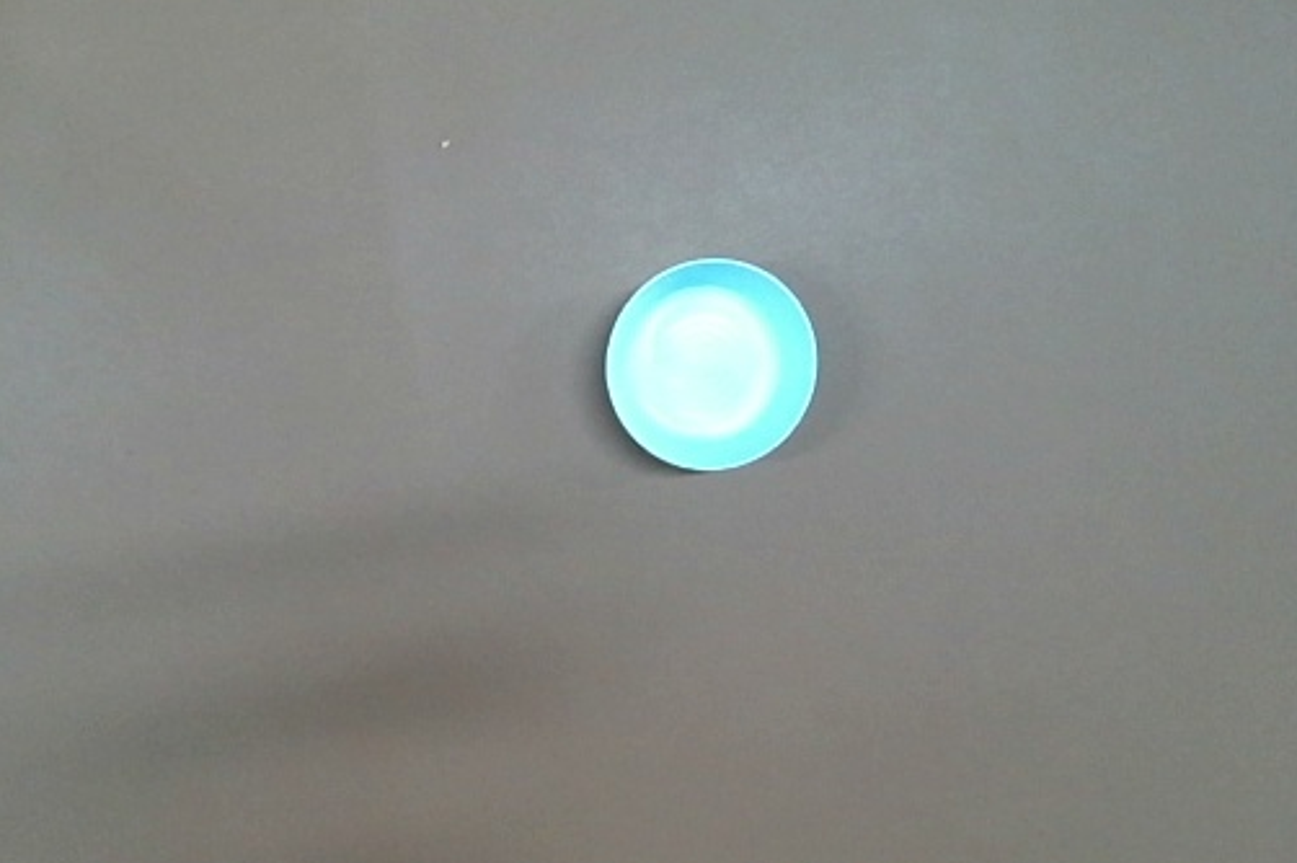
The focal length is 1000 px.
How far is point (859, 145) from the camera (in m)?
0.586
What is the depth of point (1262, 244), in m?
0.585
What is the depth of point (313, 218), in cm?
60.6
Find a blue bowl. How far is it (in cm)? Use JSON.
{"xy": [714, 355], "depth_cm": 60.8}
